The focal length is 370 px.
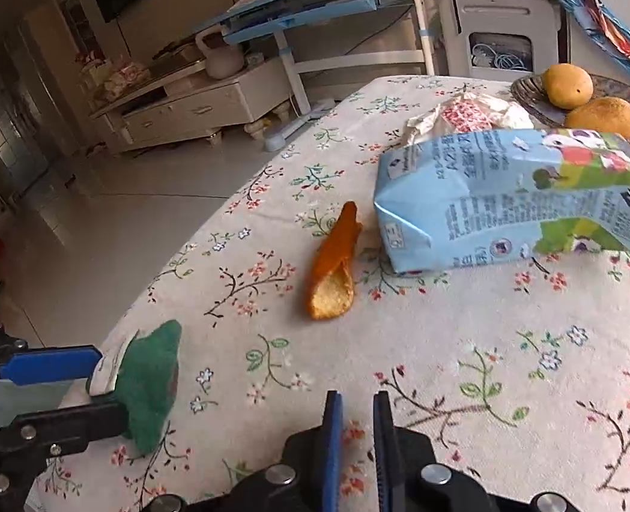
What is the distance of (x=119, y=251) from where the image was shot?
1336 mm

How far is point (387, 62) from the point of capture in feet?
3.84

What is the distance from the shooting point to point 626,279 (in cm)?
12.9

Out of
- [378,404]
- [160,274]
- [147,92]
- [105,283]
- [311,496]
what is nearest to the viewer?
[311,496]

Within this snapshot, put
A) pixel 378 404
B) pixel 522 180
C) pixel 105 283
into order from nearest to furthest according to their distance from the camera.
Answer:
pixel 378 404 → pixel 522 180 → pixel 105 283

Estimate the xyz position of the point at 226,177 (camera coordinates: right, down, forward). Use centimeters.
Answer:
(-34.3, -30.7, 138.4)

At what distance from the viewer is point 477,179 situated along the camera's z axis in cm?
13.5

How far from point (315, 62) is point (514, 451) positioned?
58.93 inches

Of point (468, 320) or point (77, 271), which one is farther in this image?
point (77, 271)

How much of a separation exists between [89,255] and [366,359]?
1679mm

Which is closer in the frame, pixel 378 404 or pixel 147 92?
pixel 378 404

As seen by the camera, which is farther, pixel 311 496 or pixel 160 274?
pixel 160 274

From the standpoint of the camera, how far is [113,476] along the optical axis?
135 mm

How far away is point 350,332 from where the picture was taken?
0.16 metres

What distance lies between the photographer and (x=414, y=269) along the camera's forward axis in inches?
6.42

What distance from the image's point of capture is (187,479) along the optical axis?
12.7 cm

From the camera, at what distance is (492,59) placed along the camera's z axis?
93.7cm

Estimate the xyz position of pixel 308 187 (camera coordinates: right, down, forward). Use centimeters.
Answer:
(-0.5, -4.8, 25.7)

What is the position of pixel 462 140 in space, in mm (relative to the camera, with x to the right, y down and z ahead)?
(60, -50, 141)

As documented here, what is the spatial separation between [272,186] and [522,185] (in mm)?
183

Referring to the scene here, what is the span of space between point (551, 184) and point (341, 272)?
101 millimetres

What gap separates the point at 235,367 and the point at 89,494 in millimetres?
107

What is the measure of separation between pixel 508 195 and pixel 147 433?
0.609 ft
